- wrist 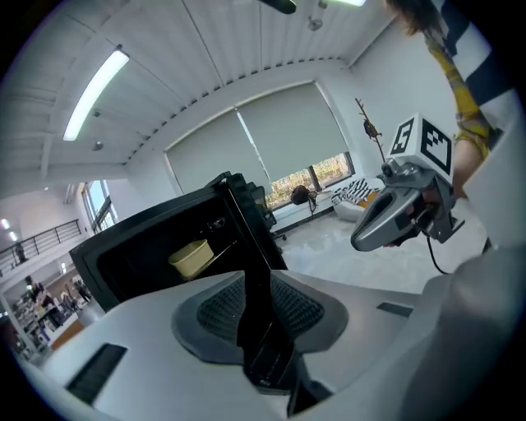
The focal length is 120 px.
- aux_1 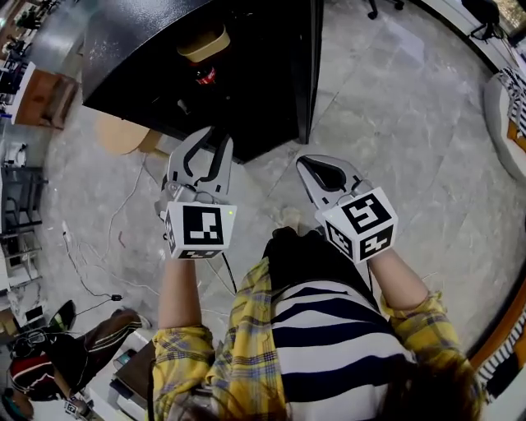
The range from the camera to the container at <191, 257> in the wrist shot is 0.26 m.
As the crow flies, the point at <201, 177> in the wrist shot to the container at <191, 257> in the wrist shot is 2.27 m.
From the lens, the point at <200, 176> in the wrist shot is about 2.17 m away.
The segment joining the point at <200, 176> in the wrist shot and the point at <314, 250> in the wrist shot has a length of 2.27 m.
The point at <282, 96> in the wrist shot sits 1.87 m from the camera.
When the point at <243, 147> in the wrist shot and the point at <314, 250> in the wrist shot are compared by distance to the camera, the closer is the point at <314, 250> in the wrist shot.
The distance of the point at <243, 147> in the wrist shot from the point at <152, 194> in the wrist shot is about 2.02 m.
